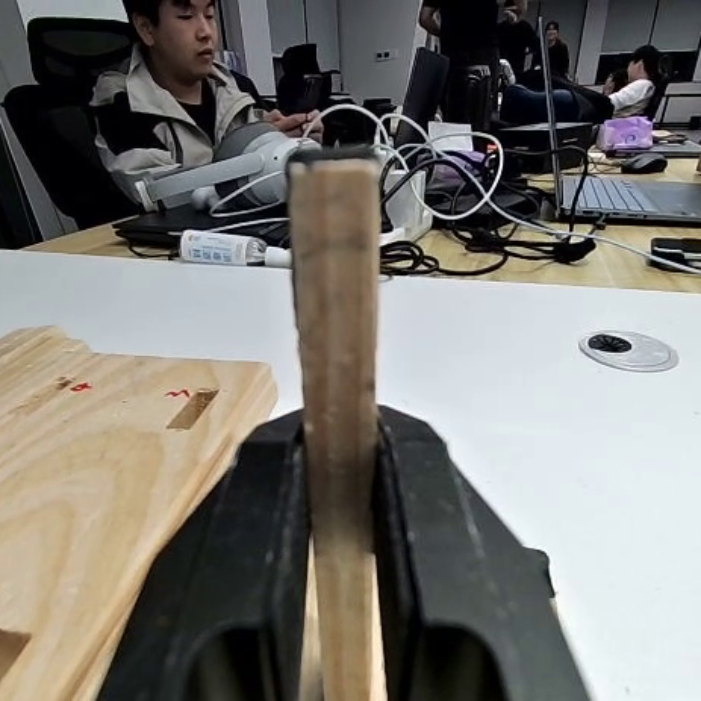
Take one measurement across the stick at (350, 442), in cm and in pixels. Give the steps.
Actual size ≈ 1.2 cm
Opposite edges: (306, 442), (376, 442)
Apparent size = 376 - 306 = 70 px
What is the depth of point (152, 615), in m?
0.06
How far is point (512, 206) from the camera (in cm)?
66.3
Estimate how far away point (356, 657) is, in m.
0.10
